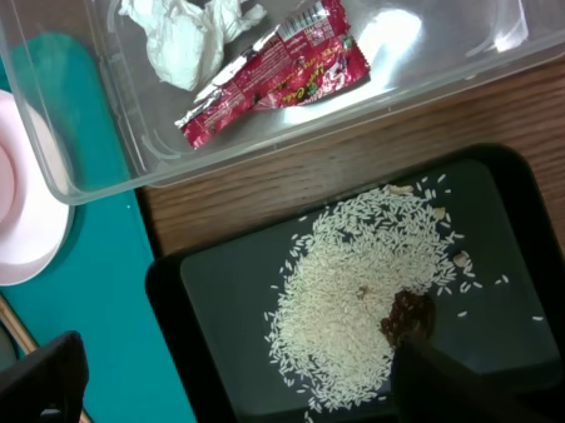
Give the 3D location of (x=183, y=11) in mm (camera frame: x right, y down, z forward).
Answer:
(-68, -138, 272)

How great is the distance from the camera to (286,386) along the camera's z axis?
0.339m

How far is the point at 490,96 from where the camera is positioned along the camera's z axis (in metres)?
0.281

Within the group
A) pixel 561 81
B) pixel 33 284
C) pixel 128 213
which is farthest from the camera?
pixel 33 284

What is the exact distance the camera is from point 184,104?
1.048 ft

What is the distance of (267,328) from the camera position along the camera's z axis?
0.334m

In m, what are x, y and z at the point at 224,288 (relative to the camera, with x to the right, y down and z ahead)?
(-0.049, 0.064, 0.338)

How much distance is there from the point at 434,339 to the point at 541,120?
164mm

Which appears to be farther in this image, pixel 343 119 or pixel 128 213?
pixel 128 213

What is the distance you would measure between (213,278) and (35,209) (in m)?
0.186

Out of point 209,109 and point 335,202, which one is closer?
point 209,109

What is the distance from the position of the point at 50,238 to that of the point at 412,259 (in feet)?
1.029

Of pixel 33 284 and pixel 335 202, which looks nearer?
pixel 335 202

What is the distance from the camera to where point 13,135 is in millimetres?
354

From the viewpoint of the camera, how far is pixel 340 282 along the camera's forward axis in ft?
1.017

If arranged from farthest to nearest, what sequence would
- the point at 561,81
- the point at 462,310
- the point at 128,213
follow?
the point at 128,213, the point at 462,310, the point at 561,81

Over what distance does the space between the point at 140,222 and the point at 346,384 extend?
0.212 meters

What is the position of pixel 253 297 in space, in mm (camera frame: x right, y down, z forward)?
(-24, 70, 333)

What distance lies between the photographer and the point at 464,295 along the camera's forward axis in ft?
0.984

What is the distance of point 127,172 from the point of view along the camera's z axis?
0.333 meters

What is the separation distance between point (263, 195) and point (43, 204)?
21.2 centimetres

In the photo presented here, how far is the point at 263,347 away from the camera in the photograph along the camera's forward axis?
33.8cm

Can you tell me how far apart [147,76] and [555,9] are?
0.283 meters
